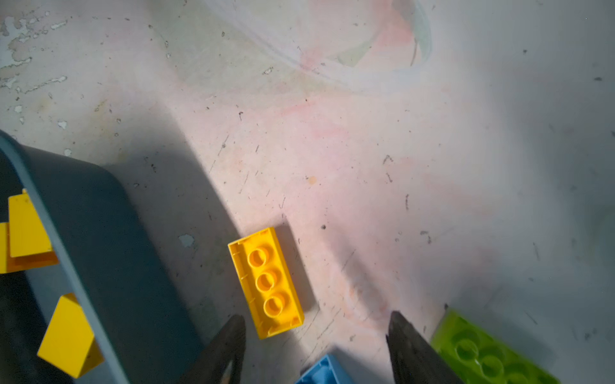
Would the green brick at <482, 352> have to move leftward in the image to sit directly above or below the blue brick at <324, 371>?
Yes
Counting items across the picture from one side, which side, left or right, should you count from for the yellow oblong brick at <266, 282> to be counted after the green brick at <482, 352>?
Right
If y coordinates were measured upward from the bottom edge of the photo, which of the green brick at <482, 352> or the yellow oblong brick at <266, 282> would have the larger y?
The yellow oblong brick
